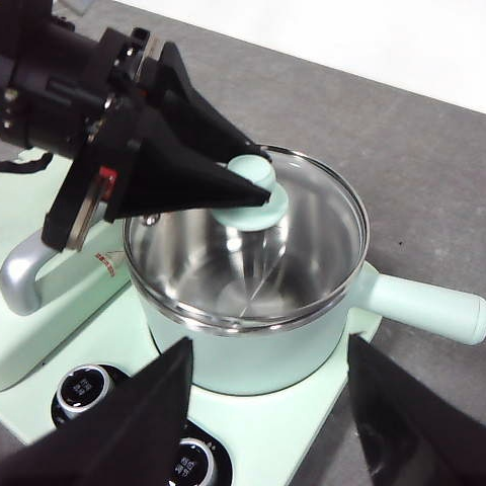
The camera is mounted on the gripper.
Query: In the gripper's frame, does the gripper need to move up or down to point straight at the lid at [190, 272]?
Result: down
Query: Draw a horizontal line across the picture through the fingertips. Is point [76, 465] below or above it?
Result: below
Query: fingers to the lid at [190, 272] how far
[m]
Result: 0.210
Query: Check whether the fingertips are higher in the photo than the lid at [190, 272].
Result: no
